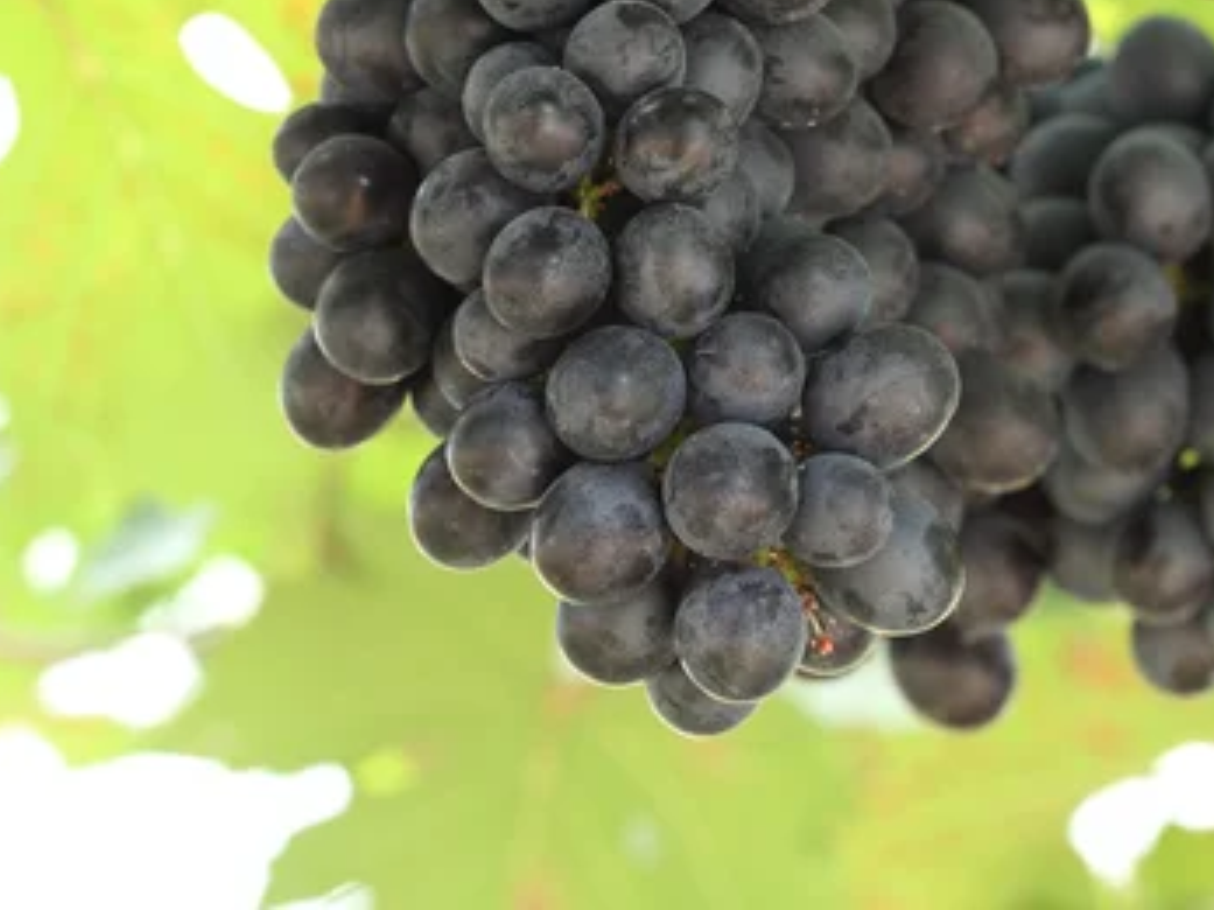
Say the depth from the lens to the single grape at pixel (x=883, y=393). Around 0.39 metres.
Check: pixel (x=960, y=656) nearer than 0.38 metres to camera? Nope.
